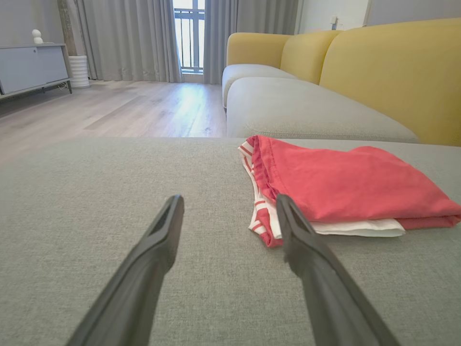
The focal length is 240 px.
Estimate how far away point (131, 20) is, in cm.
315.3
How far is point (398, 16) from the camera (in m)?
1.252
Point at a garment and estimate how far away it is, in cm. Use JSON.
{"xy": [357, 185], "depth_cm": 24.4}
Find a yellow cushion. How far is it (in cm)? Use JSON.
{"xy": [441, 72], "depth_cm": 66.6}
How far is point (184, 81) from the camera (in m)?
3.561
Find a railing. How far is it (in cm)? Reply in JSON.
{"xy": [188, 17], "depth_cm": 326.4}
